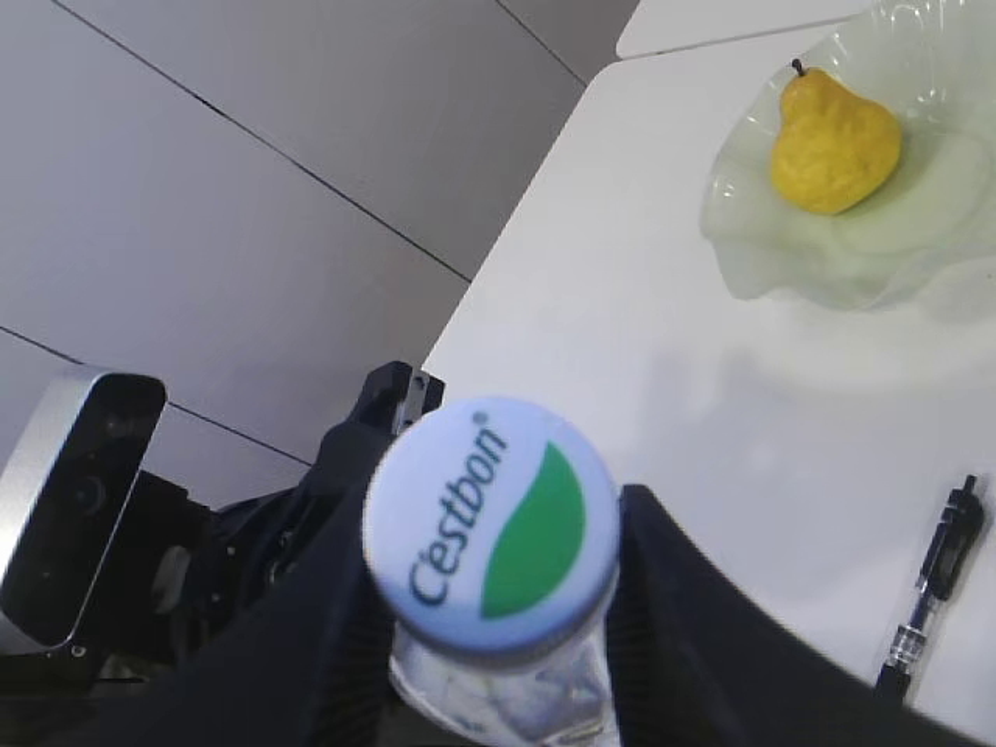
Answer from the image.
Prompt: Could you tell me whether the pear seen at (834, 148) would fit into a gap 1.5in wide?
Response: No.

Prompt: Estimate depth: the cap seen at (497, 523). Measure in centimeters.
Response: 9.3

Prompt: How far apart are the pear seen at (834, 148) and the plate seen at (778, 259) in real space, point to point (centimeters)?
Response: 7.1

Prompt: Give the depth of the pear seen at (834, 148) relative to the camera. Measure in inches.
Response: 17.9

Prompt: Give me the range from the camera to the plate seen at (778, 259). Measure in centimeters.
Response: 48.0

